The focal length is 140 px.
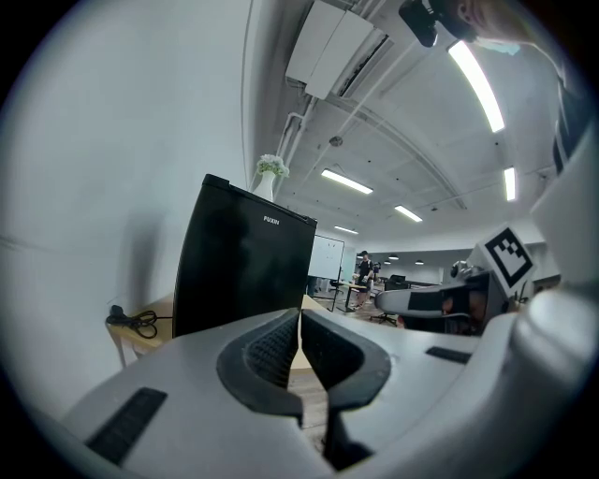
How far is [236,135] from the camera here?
40.99 inches

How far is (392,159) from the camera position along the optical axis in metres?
2.72

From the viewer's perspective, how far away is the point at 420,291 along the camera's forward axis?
0.11 metres

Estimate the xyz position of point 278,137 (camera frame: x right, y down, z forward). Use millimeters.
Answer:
(-475, -2282, 2760)

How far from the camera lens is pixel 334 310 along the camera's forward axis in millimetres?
3416

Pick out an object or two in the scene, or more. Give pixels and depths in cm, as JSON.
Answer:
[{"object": "fridge", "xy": [238, 266], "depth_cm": 36.2}]

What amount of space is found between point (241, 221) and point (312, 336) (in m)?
0.34

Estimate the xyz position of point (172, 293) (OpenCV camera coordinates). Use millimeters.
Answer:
(-696, 297, 594)

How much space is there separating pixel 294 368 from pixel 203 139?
109.0 cm

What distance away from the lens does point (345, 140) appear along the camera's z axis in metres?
2.60

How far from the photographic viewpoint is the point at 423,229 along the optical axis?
4.36 m

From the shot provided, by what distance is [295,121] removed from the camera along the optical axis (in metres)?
1.66

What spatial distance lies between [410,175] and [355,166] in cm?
153.3

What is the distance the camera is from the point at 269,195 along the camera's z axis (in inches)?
23.86

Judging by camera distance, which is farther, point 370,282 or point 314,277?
point 370,282

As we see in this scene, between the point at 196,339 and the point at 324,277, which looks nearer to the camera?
the point at 196,339

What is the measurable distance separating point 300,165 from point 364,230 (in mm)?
3781

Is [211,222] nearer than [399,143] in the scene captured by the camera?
Yes
